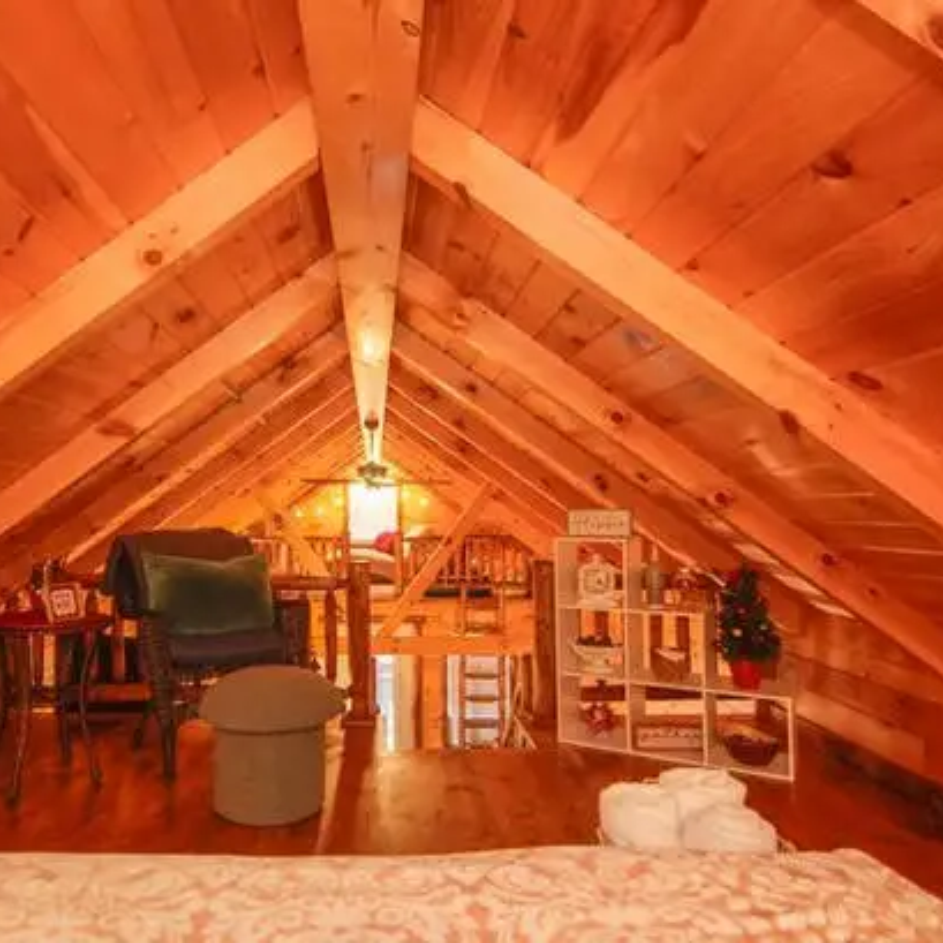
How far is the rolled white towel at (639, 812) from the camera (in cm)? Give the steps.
Endpoints: (598, 815), (680, 815)
Actual size ≈ 16.5 cm
Size in pixels = 680 − 598 = 82 px
Focal length ≈ 910 px
Distance from the camera = focal length × actual size / size in pixels = 910 × 16.5 / 82 = 183.1 cm
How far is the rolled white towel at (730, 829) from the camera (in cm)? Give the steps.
Endpoints: (682, 828), (776, 832)
Actual size ≈ 17.8 cm
Size in pixels = √((776 − 682)² + (832 − 828)²) = 94 px
Distance from the camera = focal length × actual size / size in pixels = 910 × 17.8 / 94 = 172.3 cm
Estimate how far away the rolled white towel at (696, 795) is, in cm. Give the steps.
Endpoints: (657, 778), (745, 803)
Actual size ≈ 18.4 cm
Size in pixels = √((745 − 657)² + (803 − 778)²) = 91 px
Distance from the camera = focal length × actual size / size in pixels = 910 × 18.4 / 91 = 184.0 cm
